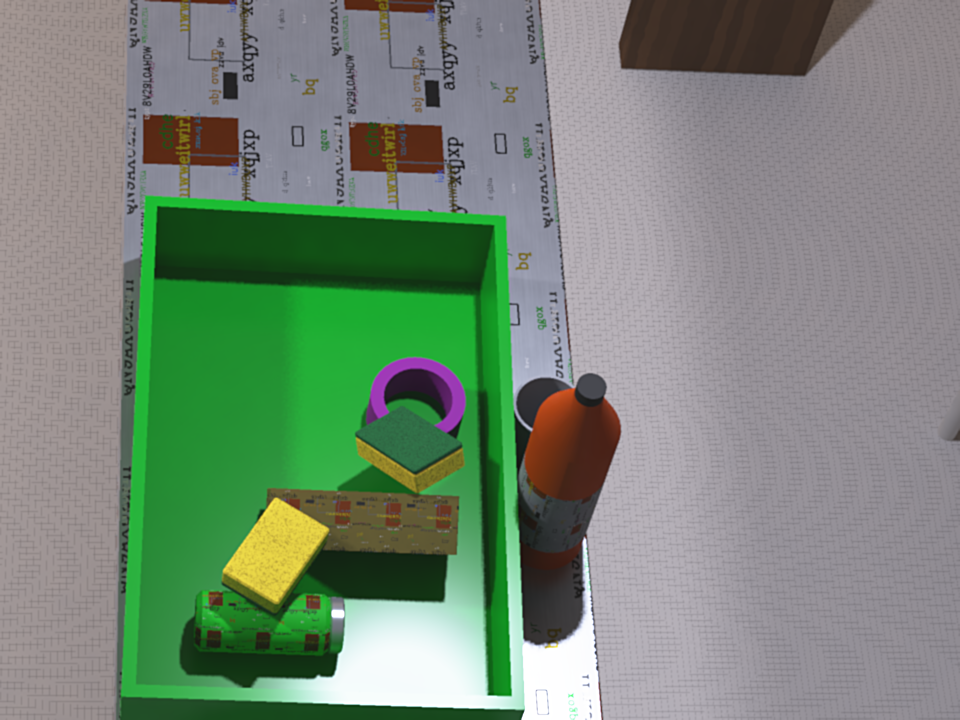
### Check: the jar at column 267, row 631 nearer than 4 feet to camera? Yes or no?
No

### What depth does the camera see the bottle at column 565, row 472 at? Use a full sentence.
Seen from the camera, the bottle at column 565, row 472 lies at a depth of 8.9 feet.

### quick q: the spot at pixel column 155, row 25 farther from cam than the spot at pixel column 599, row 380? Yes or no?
Yes

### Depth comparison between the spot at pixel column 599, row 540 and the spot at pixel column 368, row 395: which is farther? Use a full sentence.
From the camera's viewpoint, the farther of the spot at pixel column 599, row 540 and the spot at pixel column 368, row 395 is the spot at pixel column 599, row 540.

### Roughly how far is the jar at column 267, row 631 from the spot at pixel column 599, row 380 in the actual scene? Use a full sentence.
The real-world distance between the jar at column 267, row 631 and the spot at pixel column 599, row 380 is approximately 1.4 feet.

